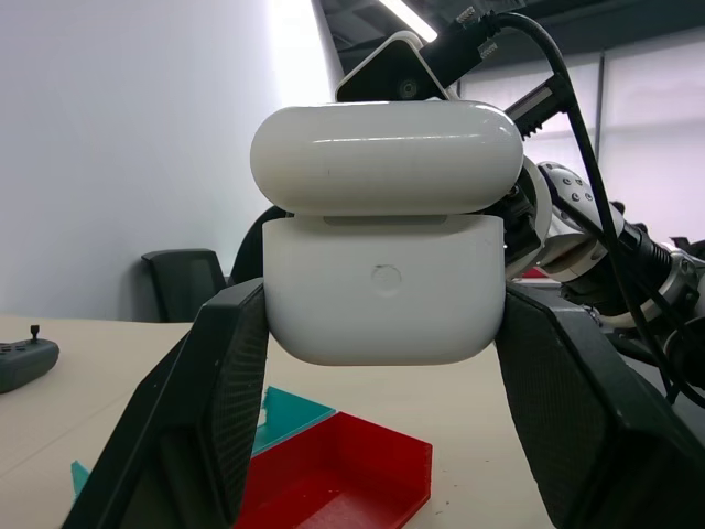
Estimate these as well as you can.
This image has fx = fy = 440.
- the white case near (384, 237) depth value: 0.086 m
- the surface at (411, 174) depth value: 0.078 m
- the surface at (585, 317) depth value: 0.071 m
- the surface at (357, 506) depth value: 0.259 m
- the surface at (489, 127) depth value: 0.075 m
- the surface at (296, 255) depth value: 0.087 m
